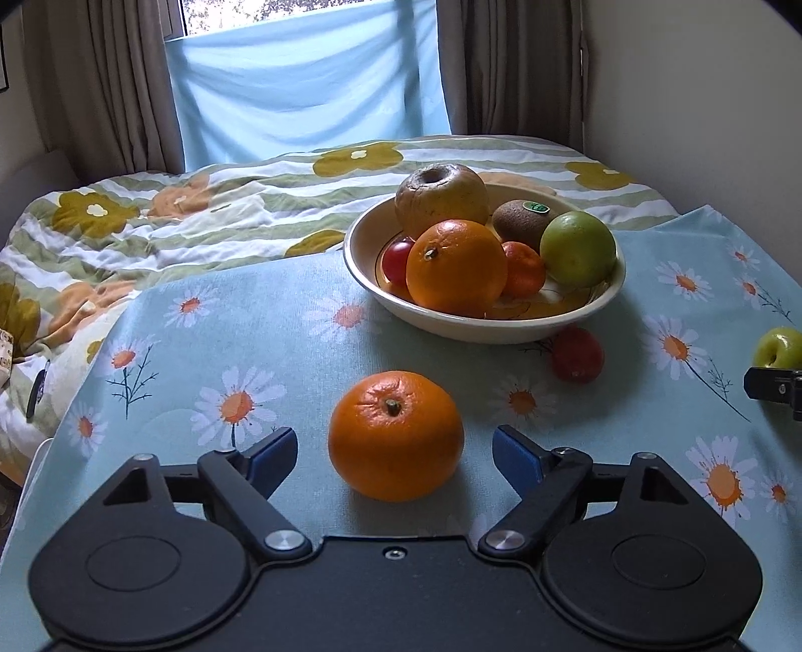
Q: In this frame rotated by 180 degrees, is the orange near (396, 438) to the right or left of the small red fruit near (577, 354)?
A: right
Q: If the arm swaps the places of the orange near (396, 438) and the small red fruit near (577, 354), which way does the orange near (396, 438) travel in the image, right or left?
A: right
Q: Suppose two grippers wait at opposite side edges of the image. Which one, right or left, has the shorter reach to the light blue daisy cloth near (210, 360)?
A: left
